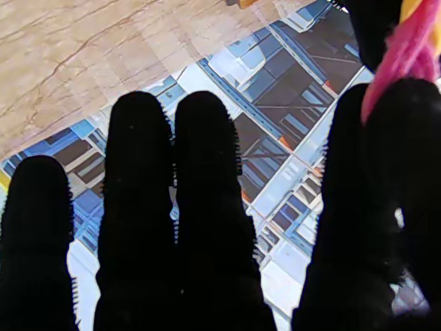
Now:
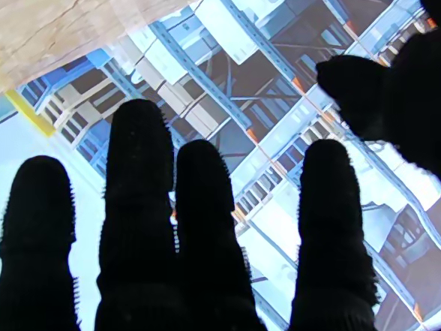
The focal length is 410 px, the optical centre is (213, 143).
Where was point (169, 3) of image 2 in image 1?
[150, 72]
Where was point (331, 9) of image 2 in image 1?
[309, 71]
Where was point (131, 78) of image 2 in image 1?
hidden
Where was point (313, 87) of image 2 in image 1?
[300, 144]
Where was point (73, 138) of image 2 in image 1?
hidden
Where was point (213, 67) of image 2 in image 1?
hidden
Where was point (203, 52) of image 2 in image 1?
hidden
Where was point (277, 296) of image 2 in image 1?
out of view
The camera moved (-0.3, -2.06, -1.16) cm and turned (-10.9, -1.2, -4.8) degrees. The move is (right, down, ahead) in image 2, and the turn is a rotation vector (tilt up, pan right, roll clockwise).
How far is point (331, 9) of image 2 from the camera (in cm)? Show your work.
Same point in image 1: (309, 71)
Lens distortion: small
With the camera's turn undone = (309, 71) rotated by (10.9, 1.2, 4.8) degrees = (333, -4)
Disparity in y = -4 - 9 = -13 px
Pixels from centre = -4 - 143 = -147 px
Depth = (focal length × move down - pixels from centre × move ahead) / disparity = (410 × (-2.06) - (-147) × (-1.16)) / (-13) = (-844.6 - 170.52) / (-13) = -1015.12 / (-13) = 78.1 cm
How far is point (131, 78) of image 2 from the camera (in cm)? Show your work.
Same point in image 1: hidden, so can't triangulate
Depth by eye ≈ 53.2 cm
